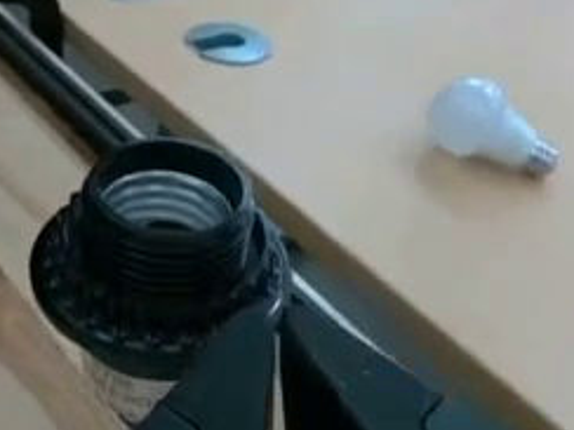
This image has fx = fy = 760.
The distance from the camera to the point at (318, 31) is seven hundred four millimetres.
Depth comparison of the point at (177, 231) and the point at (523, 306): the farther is the point at (523, 306).
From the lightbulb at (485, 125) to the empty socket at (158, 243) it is four hundred fifty-eight millimetres.
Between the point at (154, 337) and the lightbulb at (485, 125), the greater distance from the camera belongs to the lightbulb at (485, 125).
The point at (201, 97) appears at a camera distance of five hundred eighty millimetres.
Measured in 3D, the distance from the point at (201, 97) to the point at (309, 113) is eighty-three millimetres.
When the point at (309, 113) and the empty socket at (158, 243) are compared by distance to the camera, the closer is the empty socket at (158, 243).
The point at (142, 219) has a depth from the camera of one hundred fifty-four millimetres.
